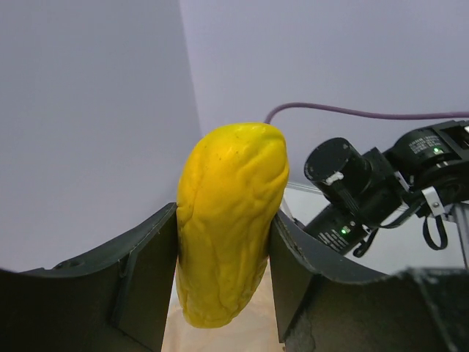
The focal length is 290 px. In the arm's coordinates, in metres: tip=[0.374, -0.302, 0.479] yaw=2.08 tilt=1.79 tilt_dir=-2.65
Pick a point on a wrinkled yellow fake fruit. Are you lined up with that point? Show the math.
Wrinkled yellow fake fruit: pixel (229, 220)
Spot straight below the gripper: (223, 212)
Error right in the picture ≈ 0.006 m
Error up in the picture ≈ -0.026 m
Picture right, in the arm's axes = (cos(yaw), sin(yaw)) = (cos(2.08), sin(2.08)) = (-0.487, 0.873)
Picture up, in the arm's axes = (-sin(yaw), cos(yaw)) = (-0.873, -0.487)
Move = error right · picture right + error up · picture up = 0.006 · (-0.487, 0.873) + (-0.026) · (-0.873, -0.487) = (0.020, 0.018) m
Goal = tip + move = (0.374, -0.302) + (0.020, 0.018) = (0.394, -0.284) m
Length of the move = √(0.020² + 0.018²) = 0.027 m
Lined up (within 0.02 m)? 0.027 ≥ 0.02, so no
